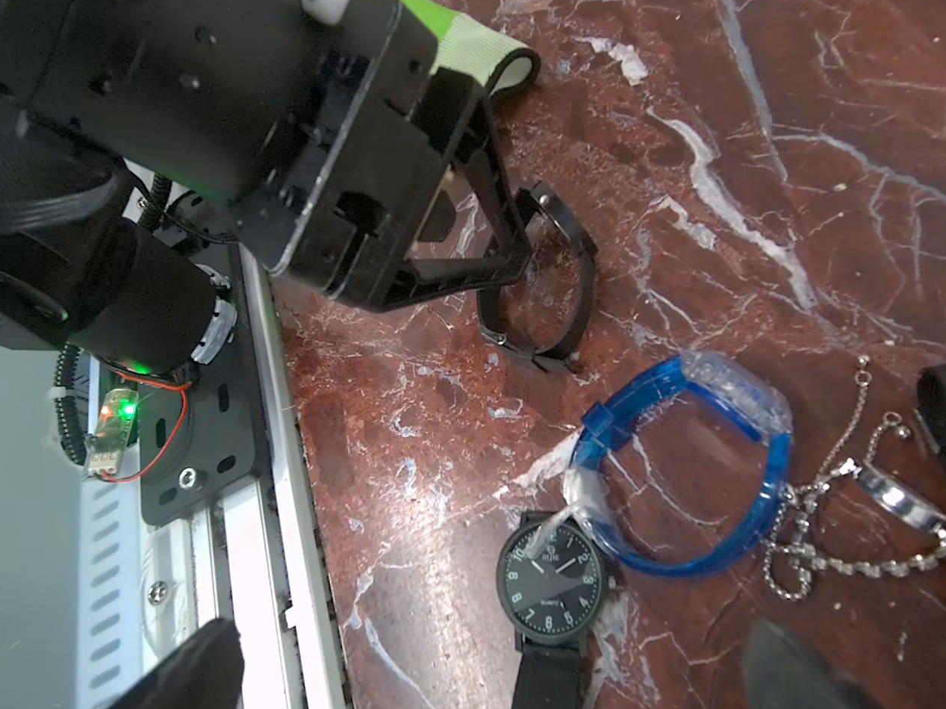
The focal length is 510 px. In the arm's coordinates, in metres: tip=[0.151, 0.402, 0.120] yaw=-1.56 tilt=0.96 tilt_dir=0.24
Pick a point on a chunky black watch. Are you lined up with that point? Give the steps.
Chunky black watch: at (574, 231)
Going straight down, the gripper lands at: (577, 633)
Error right in the picture ≈ 0.012 m
Error up in the picture ≈ 0.144 m
Picture right, in the arm's axes = (cos(yaw), sin(yaw)) = (cos(-1.56), sin(-1.56)) = (0.011, -1.000)
Picture up, in the arm's axes = (-sin(yaw), cos(yaw)) = (1.000, 0.011)
Move = error right · picture right + error up · picture up = 0.012 · (0.011, -1.000) + 0.144 · (1.000, 0.011) = (0.144, -0.010) m
Target = tip + move = (0.151, 0.402) + (0.144, -0.010) = (0.295, 0.392) m
Distance to move = √(0.144² + (-0.010)²) = 0.144 m
Lined up (within 0.02 m)? 0.144 ≥ 0.02, so no
